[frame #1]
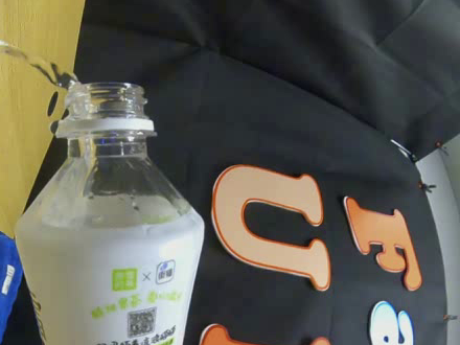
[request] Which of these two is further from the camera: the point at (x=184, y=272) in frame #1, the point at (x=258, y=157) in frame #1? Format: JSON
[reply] {"result": "point at (x=258, y=157) in frame #1"}
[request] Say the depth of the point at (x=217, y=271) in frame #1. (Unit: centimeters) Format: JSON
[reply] {"result_cm": 53.1}
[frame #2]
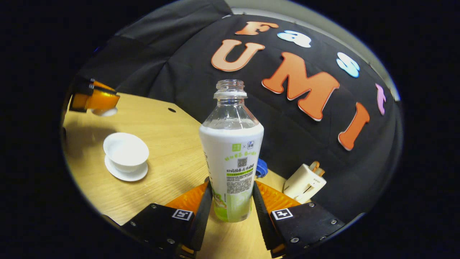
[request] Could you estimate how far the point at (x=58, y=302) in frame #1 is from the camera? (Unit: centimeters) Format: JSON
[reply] {"result_cm": 7.2}
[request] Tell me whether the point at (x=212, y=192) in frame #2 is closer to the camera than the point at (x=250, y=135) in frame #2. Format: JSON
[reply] {"result": false}
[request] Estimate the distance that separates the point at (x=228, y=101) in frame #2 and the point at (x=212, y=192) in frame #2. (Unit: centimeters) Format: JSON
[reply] {"result_cm": 11.4}
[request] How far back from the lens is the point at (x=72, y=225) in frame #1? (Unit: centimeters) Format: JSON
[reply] {"result_cm": 7.2}
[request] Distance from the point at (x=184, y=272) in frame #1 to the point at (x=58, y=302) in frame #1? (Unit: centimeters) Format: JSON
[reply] {"result_cm": 3.5}
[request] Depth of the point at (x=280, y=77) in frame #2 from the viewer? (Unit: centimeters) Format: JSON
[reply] {"result_cm": 41.6}
